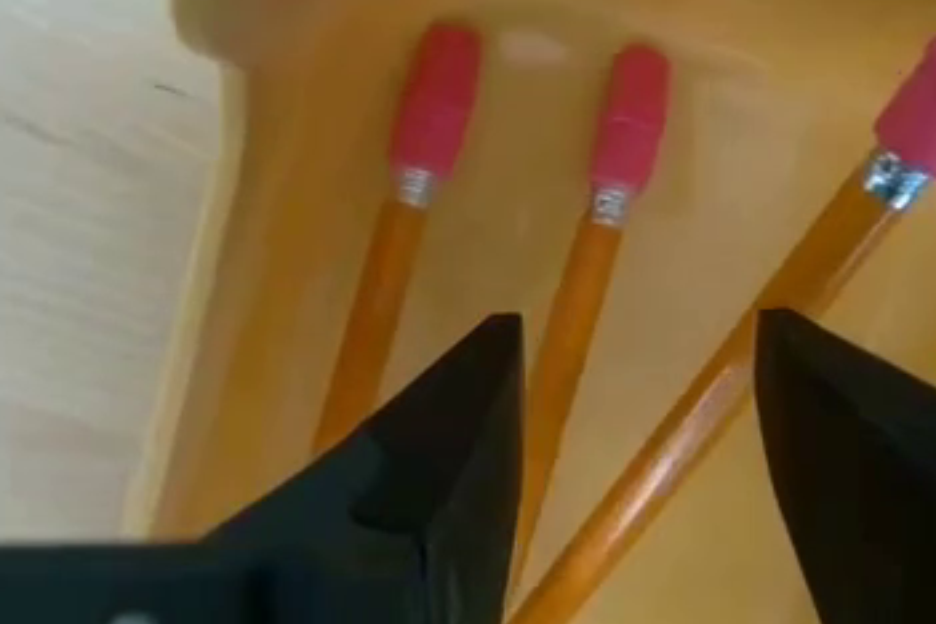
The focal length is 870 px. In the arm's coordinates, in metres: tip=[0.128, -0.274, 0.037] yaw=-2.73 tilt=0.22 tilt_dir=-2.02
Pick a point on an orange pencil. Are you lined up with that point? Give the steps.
Orange pencil: at (438, 97)
Where the gripper would land: (587, 275)
Offset right in the picture ≈ -0.023 m
Offset up in the picture ≈ 0.029 m
Picture right, in the arm's axes = (cos(yaw), sin(yaw)) = (cos(-2.73), sin(-2.73)) = (-0.916, -0.400)
Picture up, in the arm's axes = (-sin(yaw), cos(yaw)) = (0.400, -0.916)
Move = offset right × picture right + offset up × picture up = -0.023 × (-0.916, -0.400) + 0.029 × (0.400, -0.916) = (0.033, -0.017) m
Target = tip + move = (0.128, -0.274) + (0.033, -0.017) = (0.161, -0.291) m
Length of the move = √(0.033² + (-0.017)²) = 0.037 m
Lined up (within 0.02 m)? 0.037 ≥ 0.02, so no
